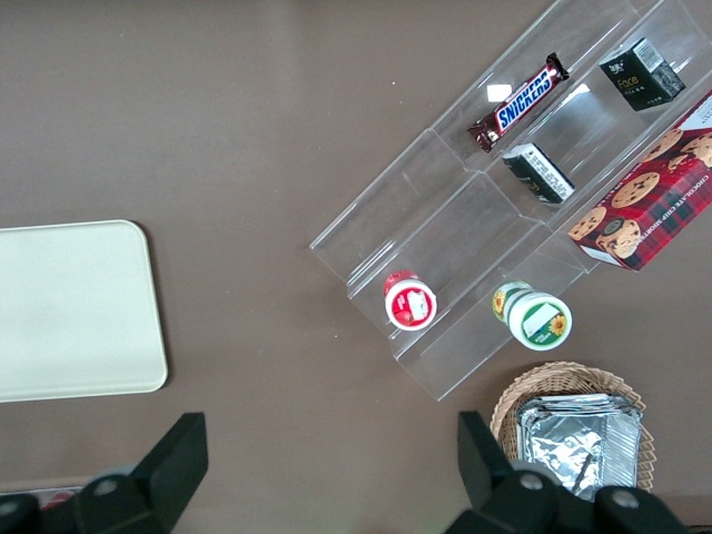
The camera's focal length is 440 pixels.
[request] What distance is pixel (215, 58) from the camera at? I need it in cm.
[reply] 57.8 cm, roughly.
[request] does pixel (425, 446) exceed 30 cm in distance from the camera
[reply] Yes
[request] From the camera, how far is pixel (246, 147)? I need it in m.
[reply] About 0.597 m from the camera.
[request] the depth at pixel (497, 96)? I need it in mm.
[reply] I'd estimate 573 mm.
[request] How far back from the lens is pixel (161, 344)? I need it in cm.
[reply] 64.8 cm from the camera.
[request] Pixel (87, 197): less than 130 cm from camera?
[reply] Yes
